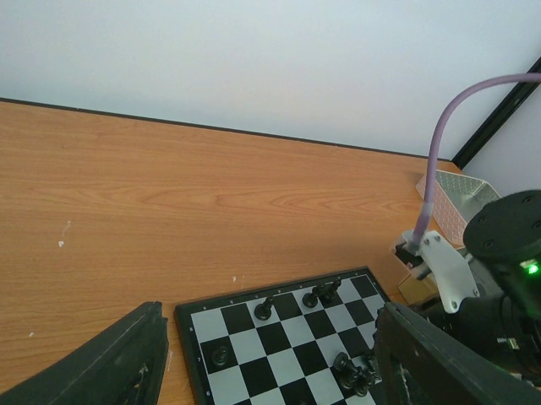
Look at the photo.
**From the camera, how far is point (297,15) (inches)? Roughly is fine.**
22in

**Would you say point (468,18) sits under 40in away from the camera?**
Yes

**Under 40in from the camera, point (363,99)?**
Yes

